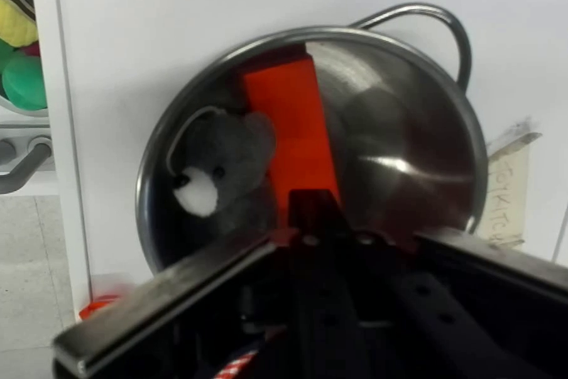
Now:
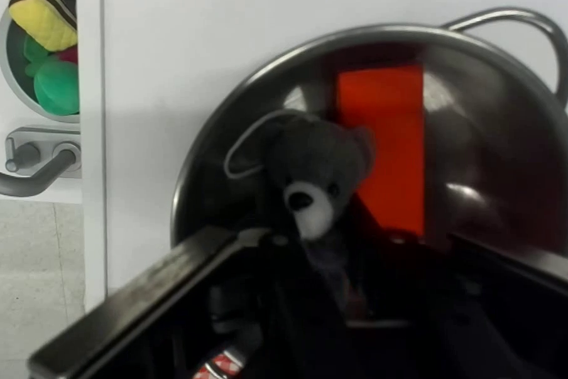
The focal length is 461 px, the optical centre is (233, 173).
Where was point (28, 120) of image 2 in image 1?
[0, 117]
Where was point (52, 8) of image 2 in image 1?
[13, 4]
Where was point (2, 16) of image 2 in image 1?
out of view
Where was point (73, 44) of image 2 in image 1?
[36, 40]
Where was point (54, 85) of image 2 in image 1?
[22, 80]
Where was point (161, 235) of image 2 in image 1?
[131, 221]
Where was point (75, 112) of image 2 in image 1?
[45, 106]
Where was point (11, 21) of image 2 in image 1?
out of view
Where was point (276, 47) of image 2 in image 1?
[223, 49]
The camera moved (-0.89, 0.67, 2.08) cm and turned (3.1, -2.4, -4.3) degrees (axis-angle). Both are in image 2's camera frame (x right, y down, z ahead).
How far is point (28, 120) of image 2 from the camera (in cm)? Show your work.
In image 1: (0, 117)
Lens distortion: small
With the camera's turn undone = (0, 117) rotated by (-3.1, 2.4, 4.3) degrees = (29, 127)
Parallax in y = 127 - 120 = 7 px, too small to triangulate
Depth ≈ 57.0 cm
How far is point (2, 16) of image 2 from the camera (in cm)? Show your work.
In image 1: out of view, so can't triangulate
Depth ≈ 53.4 cm
